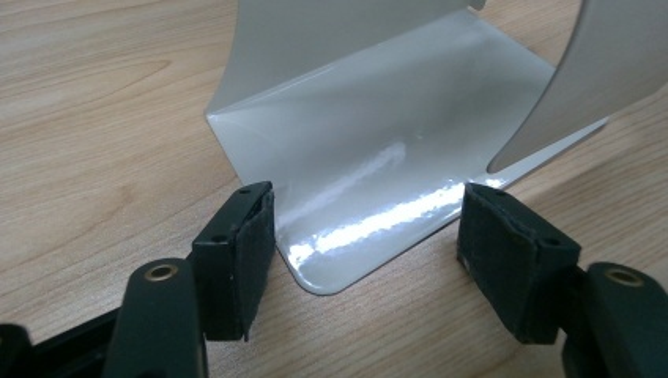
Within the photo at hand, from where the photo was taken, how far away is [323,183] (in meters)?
0.16

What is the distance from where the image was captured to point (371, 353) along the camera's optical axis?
4.82 inches

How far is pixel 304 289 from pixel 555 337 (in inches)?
3.34

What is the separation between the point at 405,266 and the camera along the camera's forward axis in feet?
0.46

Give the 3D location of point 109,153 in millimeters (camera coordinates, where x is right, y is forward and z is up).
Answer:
(-116, 177, 18)

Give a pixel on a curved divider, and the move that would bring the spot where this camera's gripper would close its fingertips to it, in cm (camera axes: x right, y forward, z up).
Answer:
(583, 71), offset (5.6, -2.3, 3.7)

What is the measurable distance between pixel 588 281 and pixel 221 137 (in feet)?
0.53

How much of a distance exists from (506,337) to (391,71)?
0.14m

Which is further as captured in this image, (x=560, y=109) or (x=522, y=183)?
(x=522, y=183)

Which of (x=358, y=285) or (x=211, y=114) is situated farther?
(x=211, y=114)

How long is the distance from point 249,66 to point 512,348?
6.77 inches

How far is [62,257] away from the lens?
5.72 inches

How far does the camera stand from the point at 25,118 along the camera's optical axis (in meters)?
0.19

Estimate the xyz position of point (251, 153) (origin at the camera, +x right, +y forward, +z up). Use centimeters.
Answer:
(-4.1, 17.0, 1.7)

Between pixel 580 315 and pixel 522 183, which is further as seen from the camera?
pixel 522 183

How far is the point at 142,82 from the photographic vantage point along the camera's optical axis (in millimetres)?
206

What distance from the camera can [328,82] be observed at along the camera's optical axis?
0.632ft

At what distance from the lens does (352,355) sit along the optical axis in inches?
4.82
